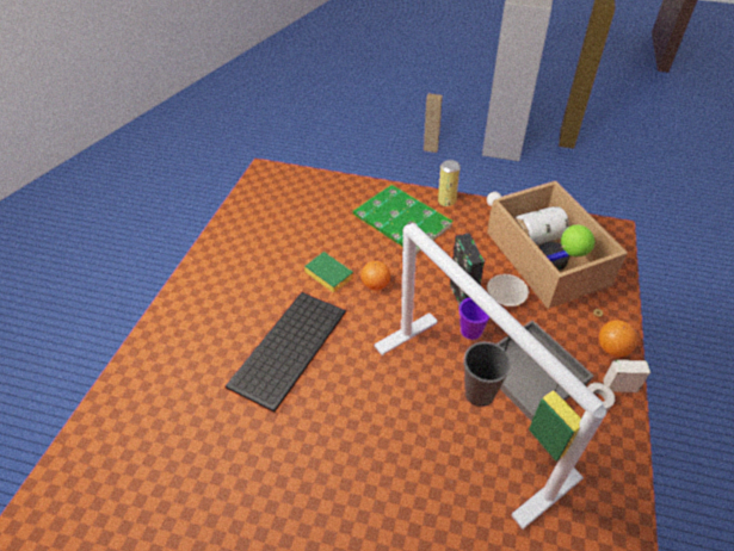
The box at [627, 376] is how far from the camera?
3.7 ft
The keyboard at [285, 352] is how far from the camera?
4.1 ft
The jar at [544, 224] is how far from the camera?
4.6 ft
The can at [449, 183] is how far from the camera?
5.0 ft
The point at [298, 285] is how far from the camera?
4.6 ft
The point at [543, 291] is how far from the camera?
4.4 ft
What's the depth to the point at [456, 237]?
4.1 ft
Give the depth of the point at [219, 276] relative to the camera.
4.7 ft
